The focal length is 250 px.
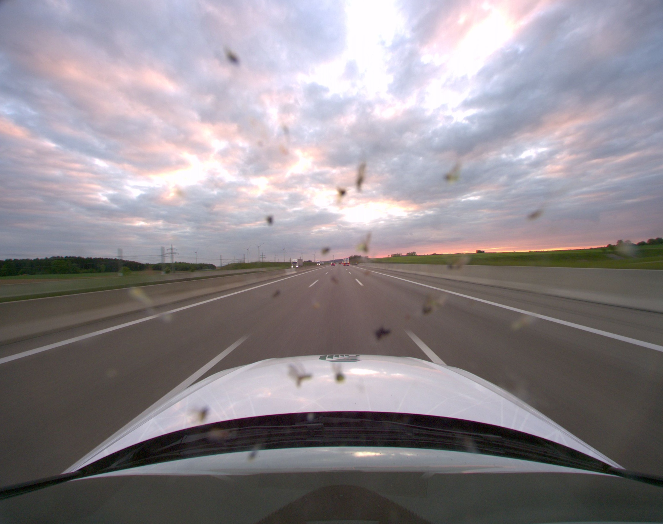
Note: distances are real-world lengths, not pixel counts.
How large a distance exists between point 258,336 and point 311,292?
8.09 m

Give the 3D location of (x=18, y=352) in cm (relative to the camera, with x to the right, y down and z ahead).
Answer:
(-590, 169, 461)

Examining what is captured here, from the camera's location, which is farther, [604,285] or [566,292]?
[566,292]

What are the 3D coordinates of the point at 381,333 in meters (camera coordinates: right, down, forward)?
(0.99, 1.55, 5.36)

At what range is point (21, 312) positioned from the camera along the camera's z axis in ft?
17.8

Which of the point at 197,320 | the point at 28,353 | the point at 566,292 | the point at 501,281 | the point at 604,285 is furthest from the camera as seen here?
the point at 501,281

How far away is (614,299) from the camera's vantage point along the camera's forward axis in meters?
8.03

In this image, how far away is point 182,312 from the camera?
8.30m

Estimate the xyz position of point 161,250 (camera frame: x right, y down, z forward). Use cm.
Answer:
(-4978, -289, 7065)

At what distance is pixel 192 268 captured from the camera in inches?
2700

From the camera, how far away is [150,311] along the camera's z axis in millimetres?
8566

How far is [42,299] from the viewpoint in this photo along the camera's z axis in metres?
6.09

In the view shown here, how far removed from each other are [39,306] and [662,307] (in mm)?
15889

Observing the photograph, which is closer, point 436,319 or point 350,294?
point 436,319

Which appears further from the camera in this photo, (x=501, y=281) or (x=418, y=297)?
(x=501, y=281)

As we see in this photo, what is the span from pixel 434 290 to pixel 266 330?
971 centimetres

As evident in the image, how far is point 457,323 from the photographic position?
601 centimetres

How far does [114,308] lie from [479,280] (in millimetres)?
17829

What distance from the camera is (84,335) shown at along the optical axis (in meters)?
5.71

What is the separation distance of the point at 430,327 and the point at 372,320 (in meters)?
1.50

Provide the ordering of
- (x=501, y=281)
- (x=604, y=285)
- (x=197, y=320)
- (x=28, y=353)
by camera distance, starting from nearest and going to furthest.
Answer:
(x=28, y=353), (x=197, y=320), (x=604, y=285), (x=501, y=281)

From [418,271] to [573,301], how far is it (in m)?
19.5

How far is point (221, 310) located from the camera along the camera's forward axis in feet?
28.2
